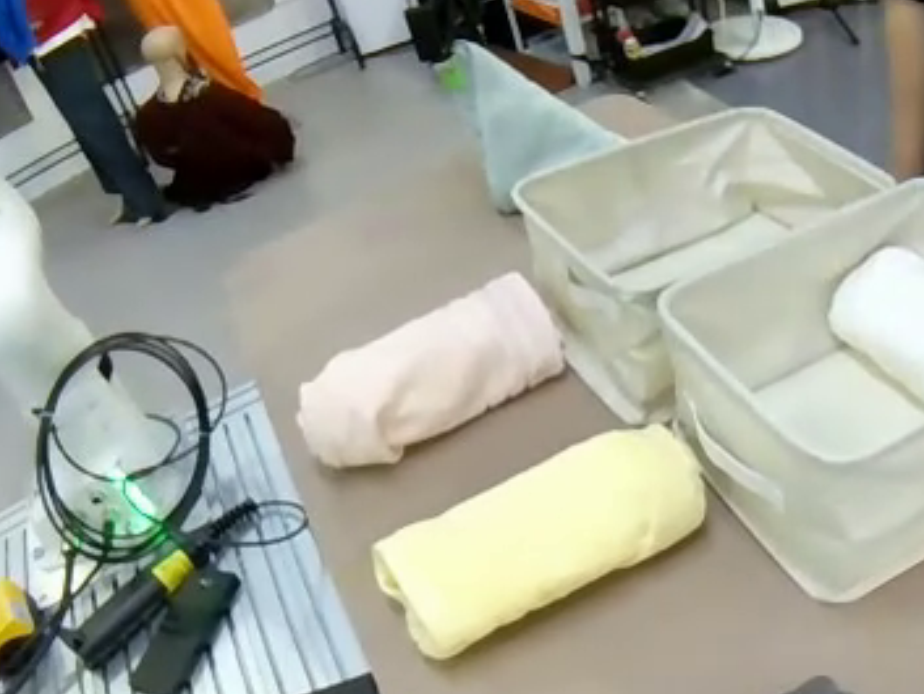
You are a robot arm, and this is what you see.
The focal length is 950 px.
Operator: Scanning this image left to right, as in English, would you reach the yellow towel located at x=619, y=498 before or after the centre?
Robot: After.
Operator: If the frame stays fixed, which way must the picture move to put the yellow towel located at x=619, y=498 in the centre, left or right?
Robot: Left.
